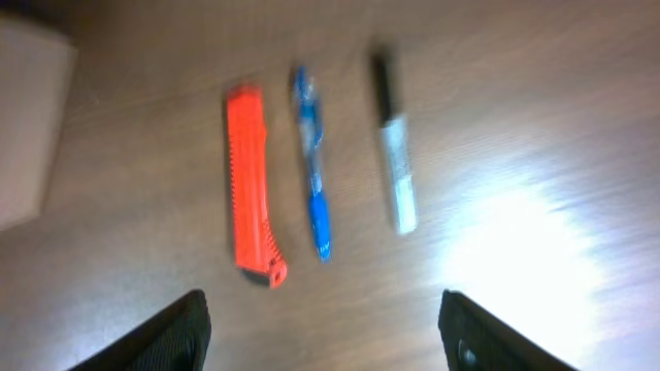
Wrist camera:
- L/R of the pen at pixel (x=310, y=123) w.r.t. gripper: Left
- the pen at pixel (x=310, y=123) offset from the fingertips along pointing direction: 16 centimeters
